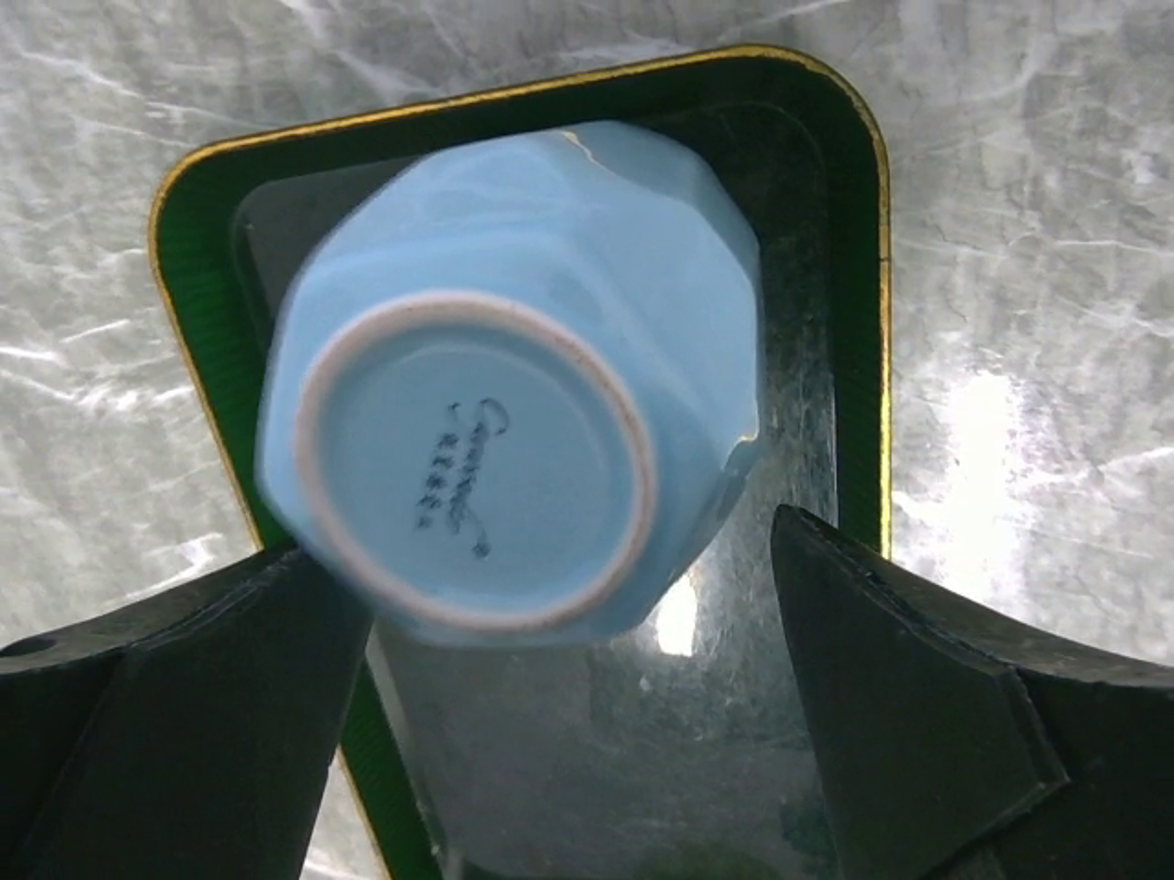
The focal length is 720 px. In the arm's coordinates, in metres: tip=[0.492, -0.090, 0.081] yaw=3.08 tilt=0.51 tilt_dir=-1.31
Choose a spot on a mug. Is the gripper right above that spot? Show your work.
Mug: pixel (510, 422)
Going straight down, the gripper lands at: (624, 414)
Gap right in the picture ≈ 0.004 m
Gap up in the picture ≈ 0.042 m
Picture right, in the arm's axes = (cos(yaw), sin(yaw)) = (cos(3.08), sin(3.08)) = (-0.998, 0.062)
Picture up, in the arm's axes = (-sin(yaw), cos(yaw)) = (-0.062, -0.998)
Move = gap right · picture right + gap up · picture up = 0.004 · (-0.998, 0.062) + 0.042 · (-0.062, -0.998) = (-0.007, -0.042) m
New position = tip + move = (0.492, -0.090) + (-0.007, -0.042) = (0.485, -0.132) m
Distance to move = √((-0.007)² + (-0.042)²) = 0.043 m
Lined up (within 0.02 m)? 0.043 ≥ 0.02, so no
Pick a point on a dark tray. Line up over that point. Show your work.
Dark tray: pixel (646, 752)
Going straight down, the gripper lands at: (624, 414)
Gap right in the picture ≈ 0.009 m
Gap up in the picture ≈ -0.129 m
Picture right, in the arm's axes = (cos(yaw), sin(yaw)) = (cos(3.08), sin(3.08)) = (-0.998, 0.062)
Picture up, in the arm's axes = (-sin(yaw), cos(yaw)) = (-0.062, -0.998)
Move = gap right · picture right + gap up · picture up = 0.009 · (-0.998, 0.062) + (-0.129) · (-0.062, -0.998) = (-0.001, 0.129) m
New position = tip + move = (0.492, -0.090) + (-0.001, 0.129) = (0.491, 0.039) m
Distance to move = √((-0.001)² + 0.129²) = 0.129 m
Lined up to begin with (within 0.02 m)? 0.129 ≥ 0.02, so no
